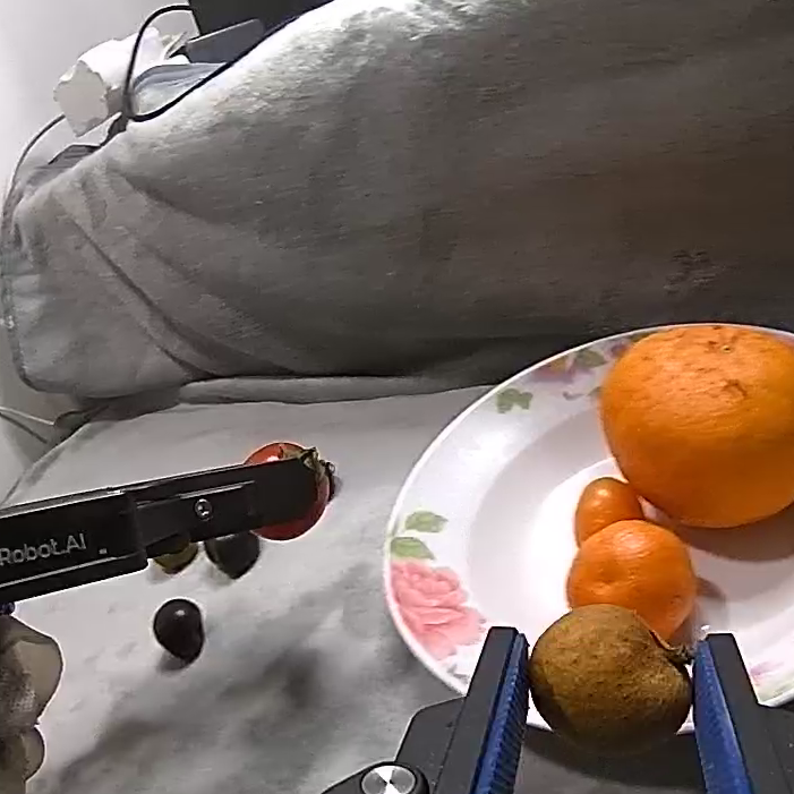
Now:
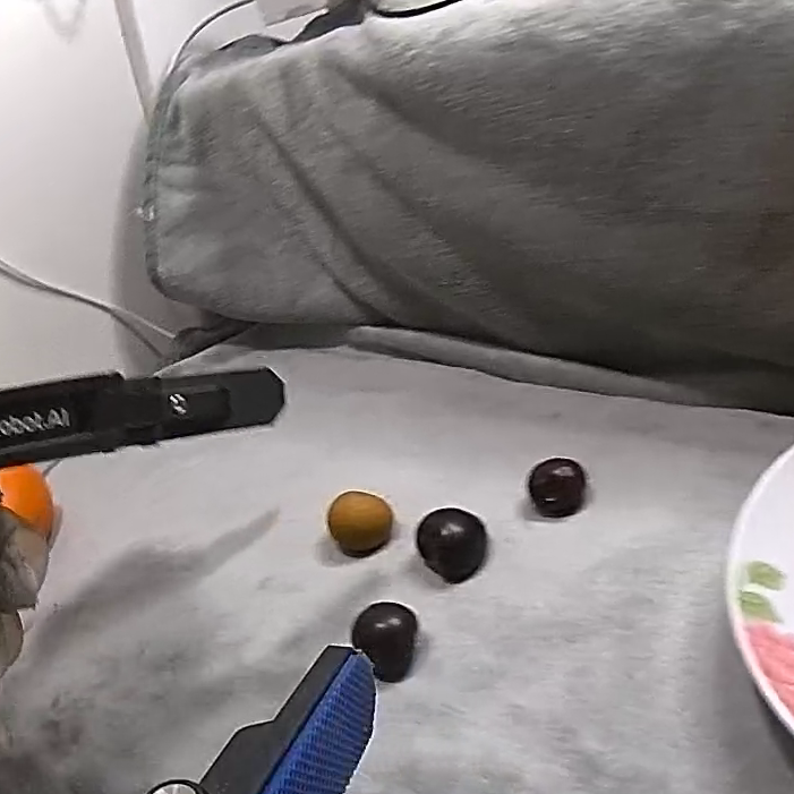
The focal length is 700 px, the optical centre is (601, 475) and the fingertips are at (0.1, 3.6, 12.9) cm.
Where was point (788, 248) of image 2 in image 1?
[452, 237]
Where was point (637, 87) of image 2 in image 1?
[304, 137]
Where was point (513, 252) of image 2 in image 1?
[265, 295]
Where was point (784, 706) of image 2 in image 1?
[407, 626]
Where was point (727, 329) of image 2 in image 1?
[437, 318]
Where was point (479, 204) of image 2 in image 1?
[229, 262]
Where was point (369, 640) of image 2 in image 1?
[167, 633]
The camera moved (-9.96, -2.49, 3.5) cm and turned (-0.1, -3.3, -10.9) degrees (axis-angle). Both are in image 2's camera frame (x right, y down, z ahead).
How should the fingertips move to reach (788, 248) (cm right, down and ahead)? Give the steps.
Same point in image 1: (452, 237)
Lens distortion: too large to triangulate
Depth by eye ~ 25.3 cm
Right of the camera ~ 7.2 cm
Down from the camera ~ -8.7 cm
From the fingertips = (right, down, depth) - fingertips = (7.2, -8.7, 25.3) - (0.1, 3.6, 12.9) = (7.1, -12.3, 12.4) cm
Between the fingers? no
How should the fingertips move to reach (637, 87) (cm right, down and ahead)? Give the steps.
Same point in image 1: (304, 137)
Lens distortion: too large to triangulate
Depth by eye ~ 23.7 cm
Right of the camera ~ 1.4 cm
Down from the camera ~ -14.8 cm
From the fingertips = (right, down, depth) - fingertips = (1.4, -14.8, 23.7) - (0.1, 3.6, 12.9) = (1.3, -18.4, 10.8) cm
Between the fingers? no
